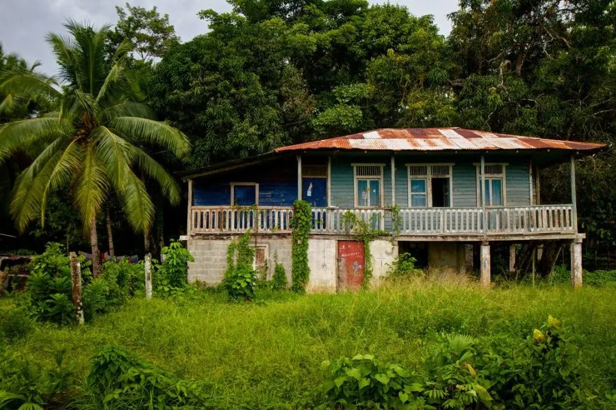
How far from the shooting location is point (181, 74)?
1802 cm

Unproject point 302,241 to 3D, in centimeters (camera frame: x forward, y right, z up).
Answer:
(1330, -16, -112)

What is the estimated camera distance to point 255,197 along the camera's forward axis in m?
16.9

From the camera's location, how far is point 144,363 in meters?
5.88

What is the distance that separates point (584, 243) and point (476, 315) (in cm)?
1343

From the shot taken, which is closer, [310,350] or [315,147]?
[310,350]

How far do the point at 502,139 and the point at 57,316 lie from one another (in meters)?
13.7

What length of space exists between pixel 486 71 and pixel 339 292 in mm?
14035

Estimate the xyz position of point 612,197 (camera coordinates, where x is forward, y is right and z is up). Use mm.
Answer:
(16953, 11855, 306)

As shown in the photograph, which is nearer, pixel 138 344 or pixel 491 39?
pixel 138 344

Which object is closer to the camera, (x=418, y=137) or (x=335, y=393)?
(x=335, y=393)

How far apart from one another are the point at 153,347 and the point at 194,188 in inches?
387

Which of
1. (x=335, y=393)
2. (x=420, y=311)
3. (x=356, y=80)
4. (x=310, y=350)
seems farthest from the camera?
(x=356, y=80)

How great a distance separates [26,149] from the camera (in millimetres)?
16656

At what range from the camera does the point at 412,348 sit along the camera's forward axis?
7.50 meters

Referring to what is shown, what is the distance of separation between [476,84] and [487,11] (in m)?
3.47

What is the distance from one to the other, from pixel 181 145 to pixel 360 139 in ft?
20.7

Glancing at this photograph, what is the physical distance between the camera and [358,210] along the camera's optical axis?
13.6m

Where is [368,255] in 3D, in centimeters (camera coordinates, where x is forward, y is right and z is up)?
(1329, 185, -155)

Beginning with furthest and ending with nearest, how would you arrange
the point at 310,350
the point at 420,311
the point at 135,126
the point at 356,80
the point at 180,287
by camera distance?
the point at 356,80, the point at 135,126, the point at 180,287, the point at 420,311, the point at 310,350

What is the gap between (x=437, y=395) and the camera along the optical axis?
5305mm

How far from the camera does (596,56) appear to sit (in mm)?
16234

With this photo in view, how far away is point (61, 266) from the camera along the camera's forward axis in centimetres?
970
